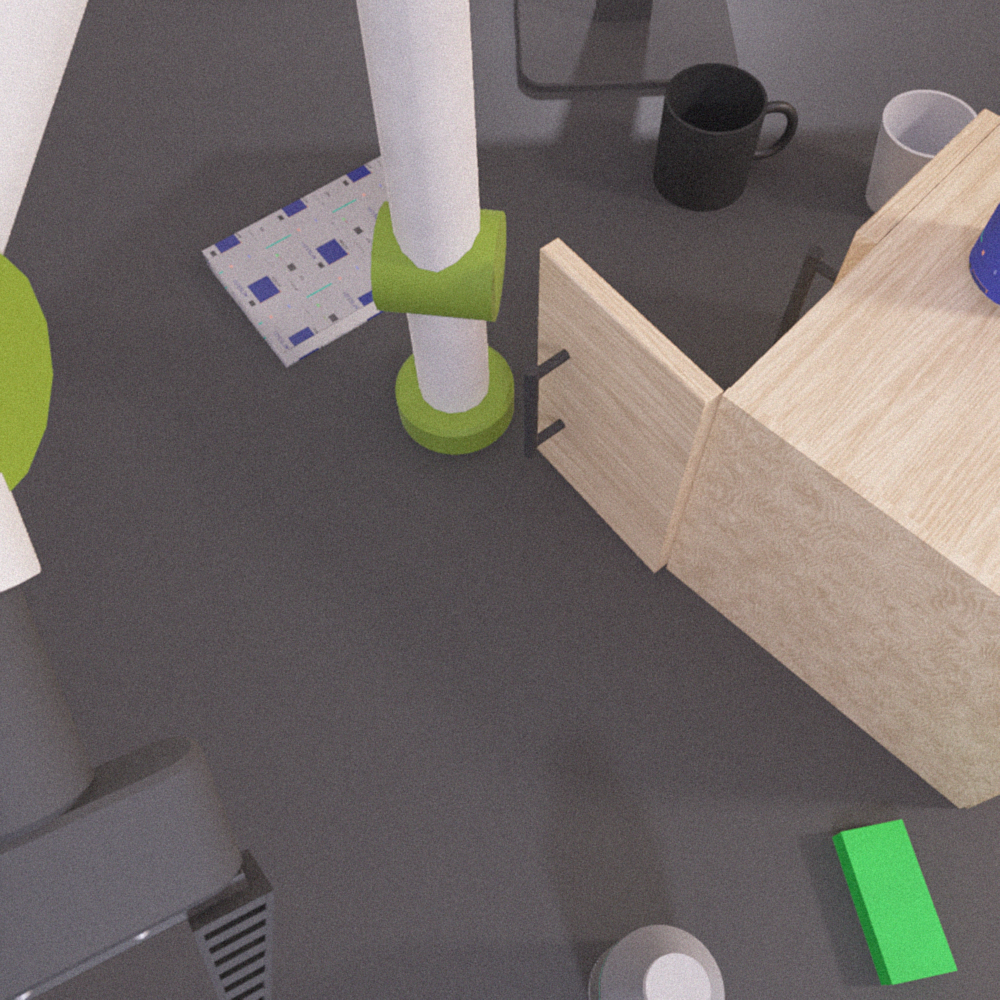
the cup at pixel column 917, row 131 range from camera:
34.8 inches
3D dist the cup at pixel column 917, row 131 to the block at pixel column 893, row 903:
25.8 inches
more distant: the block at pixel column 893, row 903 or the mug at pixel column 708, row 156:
The mug
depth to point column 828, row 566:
22.7 inches
